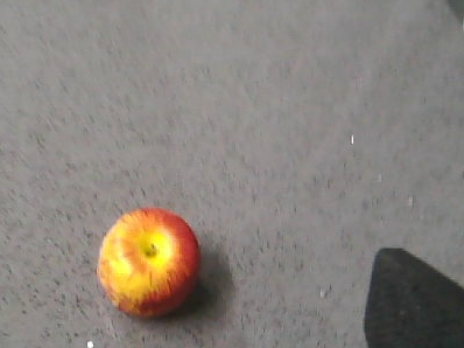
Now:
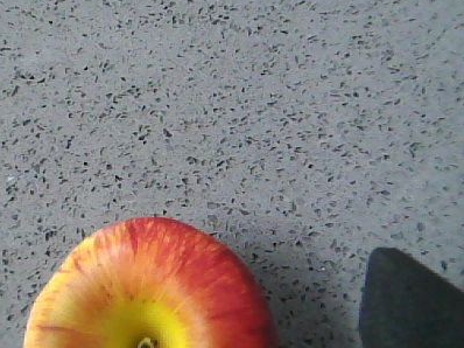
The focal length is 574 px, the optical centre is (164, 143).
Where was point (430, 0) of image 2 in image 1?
[259, 136]
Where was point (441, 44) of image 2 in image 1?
[264, 154]
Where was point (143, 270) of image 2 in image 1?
[150, 221]
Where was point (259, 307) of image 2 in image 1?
[193, 233]
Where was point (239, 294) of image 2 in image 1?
[185, 229]
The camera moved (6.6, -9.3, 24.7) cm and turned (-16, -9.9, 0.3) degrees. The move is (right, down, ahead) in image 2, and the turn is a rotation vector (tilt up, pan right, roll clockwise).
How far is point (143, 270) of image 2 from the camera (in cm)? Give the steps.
In image 1: (150, 221)
Lens distortion: small
Corrected for the turn = (150, 221) rotated by (16, 9.9, -0.3) degrees = (251, 59)
Disparity in y = 59 - 270 = -211 px
Pixels from centre = 59 - 143 = -84 px
Depth = (focal length × move down - pixels from centre × move ahead) / disparity = (574 × (-9.3) - (-84) × 24.7) / (-211) = (-5338.2 - (-2074.8)) / (-211) = -3263.4 / (-211) = 15.5 cm
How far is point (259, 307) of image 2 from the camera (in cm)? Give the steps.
In image 1: (193, 233)
Lens distortion: small
Corrected for the turn = (193, 233) rotated by (16, 9.9, -0.3) degrees = (295, 71)
Disparity in y = 71 - 307 = -236 px
Pixels from centre = 71 - 143 = -72 px
Depth = (focal length × move down - pixels from centre × move ahead) / disparity = (574 × (-9.3) - (-72) × 24.7) / (-236) = (-5338.2 - (-1778.4)) / (-236) = -3559.8 / (-236) = 15.1 cm
